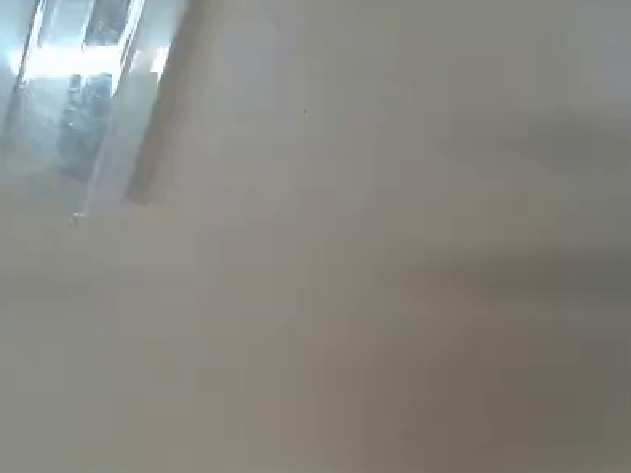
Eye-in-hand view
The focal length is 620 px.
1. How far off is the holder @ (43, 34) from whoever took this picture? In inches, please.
19.4 in
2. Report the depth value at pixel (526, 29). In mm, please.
458 mm
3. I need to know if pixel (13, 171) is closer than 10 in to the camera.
no
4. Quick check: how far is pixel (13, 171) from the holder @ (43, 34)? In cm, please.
11.1 cm
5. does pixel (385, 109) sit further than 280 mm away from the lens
yes
